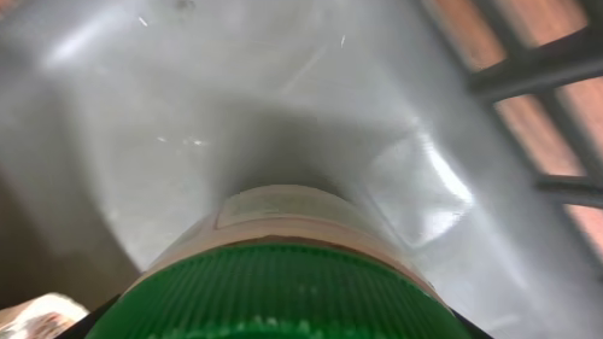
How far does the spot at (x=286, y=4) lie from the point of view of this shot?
~11.8 cm.
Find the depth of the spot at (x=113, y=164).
~12.4 cm.
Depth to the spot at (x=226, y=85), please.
~12.1 cm.
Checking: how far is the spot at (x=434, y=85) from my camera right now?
~11.6 cm.
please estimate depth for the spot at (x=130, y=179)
~12.5 cm.
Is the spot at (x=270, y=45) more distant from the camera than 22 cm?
No.
